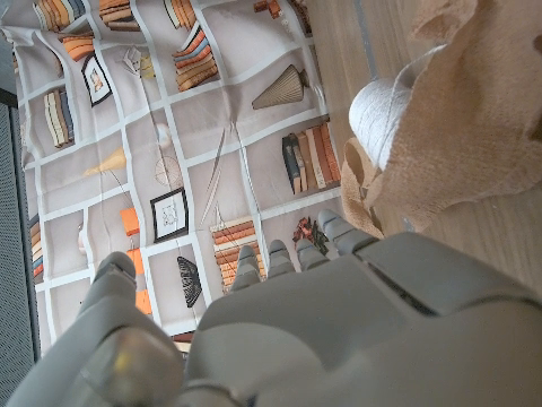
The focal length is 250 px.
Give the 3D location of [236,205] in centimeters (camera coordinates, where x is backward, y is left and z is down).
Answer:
(-58.0, 8.4, 0.4)

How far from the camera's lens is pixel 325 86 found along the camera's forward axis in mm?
556

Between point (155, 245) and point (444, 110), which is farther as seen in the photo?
point (155, 245)

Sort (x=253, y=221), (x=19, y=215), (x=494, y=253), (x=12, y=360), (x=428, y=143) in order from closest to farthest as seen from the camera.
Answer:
(x=428, y=143)
(x=494, y=253)
(x=253, y=221)
(x=12, y=360)
(x=19, y=215)

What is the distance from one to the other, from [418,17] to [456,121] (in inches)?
2.46

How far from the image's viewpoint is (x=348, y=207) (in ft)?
1.339

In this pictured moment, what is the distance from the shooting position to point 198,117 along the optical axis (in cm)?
60.2

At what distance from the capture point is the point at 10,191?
1122 millimetres

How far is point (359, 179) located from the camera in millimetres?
401

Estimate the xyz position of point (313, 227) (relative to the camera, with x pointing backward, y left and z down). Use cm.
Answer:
(-56.6, -8.8, 4.9)

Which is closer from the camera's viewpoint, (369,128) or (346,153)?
(369,128)

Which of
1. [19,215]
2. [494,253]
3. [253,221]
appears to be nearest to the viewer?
[494,253]

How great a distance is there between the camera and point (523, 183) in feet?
0.447

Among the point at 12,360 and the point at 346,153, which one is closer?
the point at 346,153

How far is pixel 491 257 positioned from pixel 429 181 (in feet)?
0.284

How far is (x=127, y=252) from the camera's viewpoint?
591mm

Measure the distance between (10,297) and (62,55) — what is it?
1115 mm

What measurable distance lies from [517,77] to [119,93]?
733mm

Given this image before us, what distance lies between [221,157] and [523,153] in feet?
1.742

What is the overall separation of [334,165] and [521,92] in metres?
0.438

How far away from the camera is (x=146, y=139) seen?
601mm

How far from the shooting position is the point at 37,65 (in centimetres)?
68.4

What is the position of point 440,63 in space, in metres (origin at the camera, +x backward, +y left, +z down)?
(-0.145, -0.086, -0.066)
